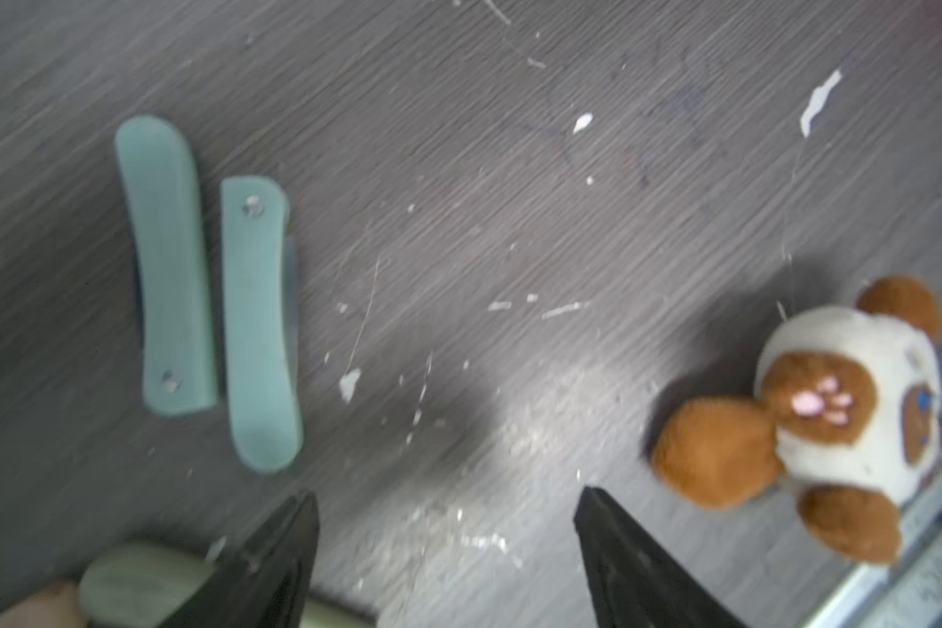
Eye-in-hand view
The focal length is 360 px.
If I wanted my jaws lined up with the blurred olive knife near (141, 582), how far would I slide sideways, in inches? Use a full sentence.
The side-to-side move that centers the gripper on the blurred olive knife near (141, 582) is 3.9 in left.
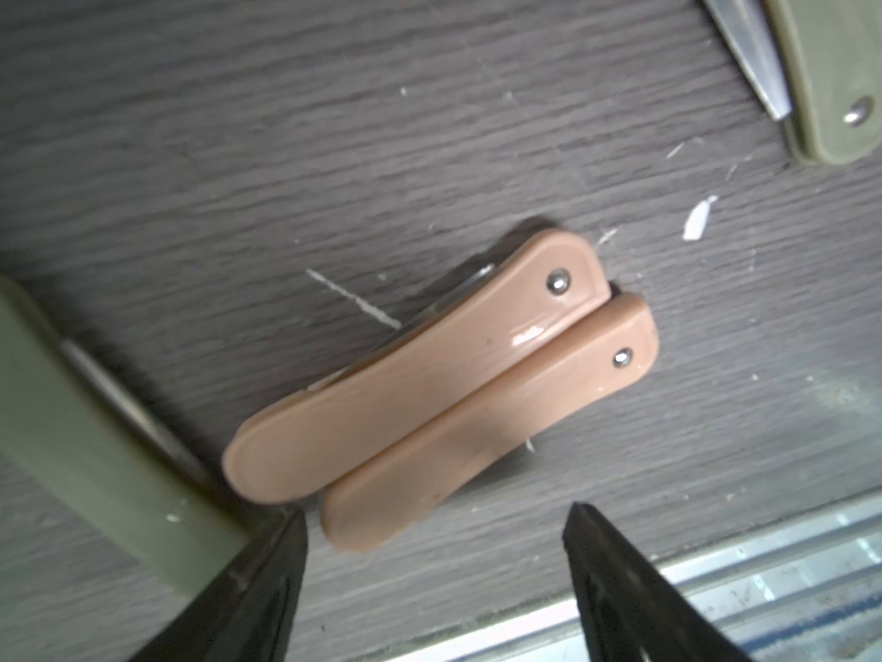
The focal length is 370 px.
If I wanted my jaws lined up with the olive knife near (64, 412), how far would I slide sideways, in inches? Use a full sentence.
The side-to-side move that centers the gripper on the olive knife near (64, 412) is 3.1 in left.
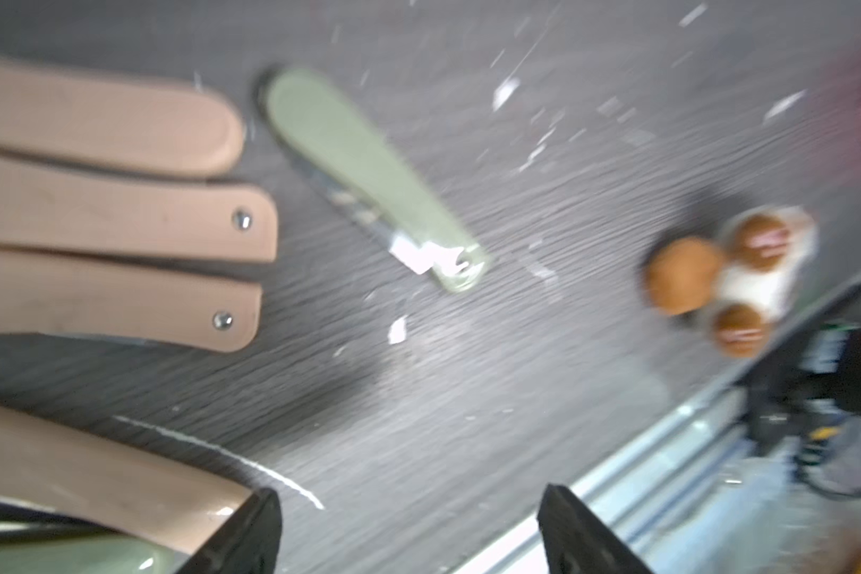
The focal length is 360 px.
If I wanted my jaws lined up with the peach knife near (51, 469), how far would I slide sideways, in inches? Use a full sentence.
The side-to-side move that centers the gripper on the peach knife near (51, 469) is 4.1 in left.
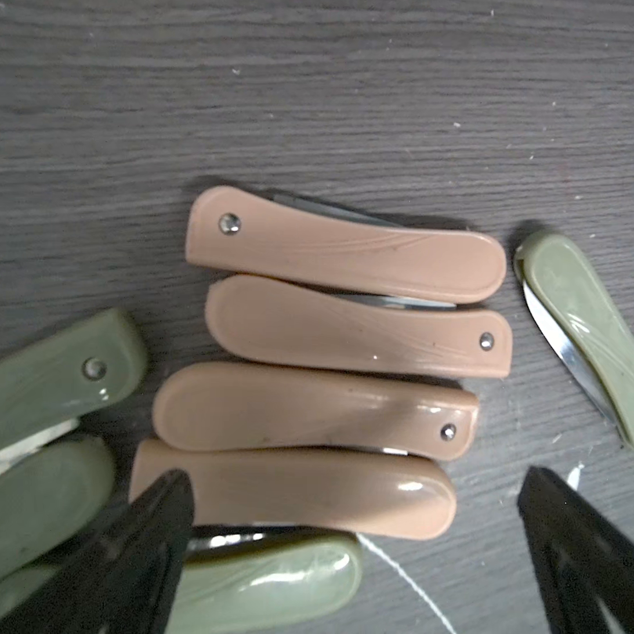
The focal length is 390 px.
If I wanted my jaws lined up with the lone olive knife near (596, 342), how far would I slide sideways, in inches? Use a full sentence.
The side-to-side move that centers the gripper on the lone olive knife near (596, 342) is 3.5 in right.
